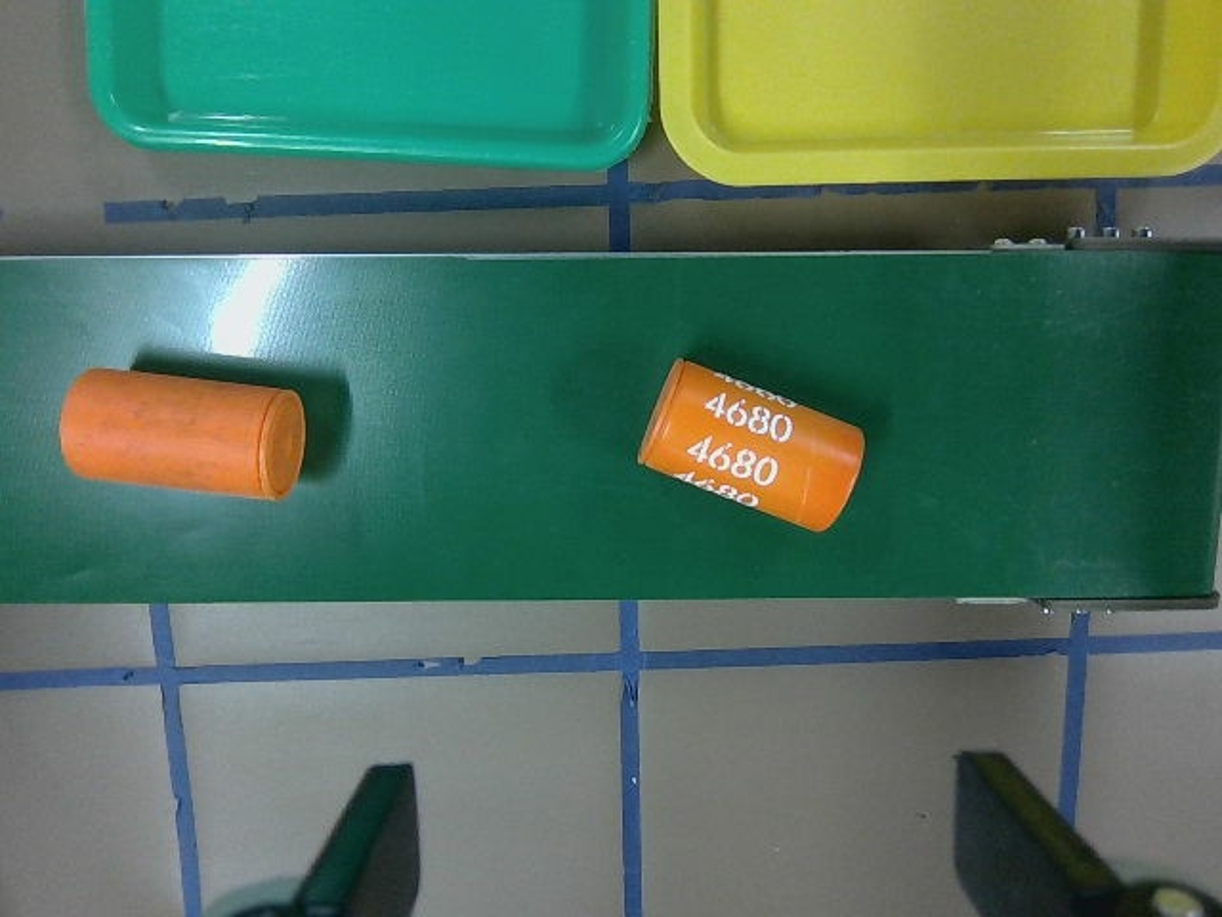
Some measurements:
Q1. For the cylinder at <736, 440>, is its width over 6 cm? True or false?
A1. False

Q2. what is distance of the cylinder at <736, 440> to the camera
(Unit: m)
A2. 0.351 m

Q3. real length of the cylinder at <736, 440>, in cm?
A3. 8.5 cm

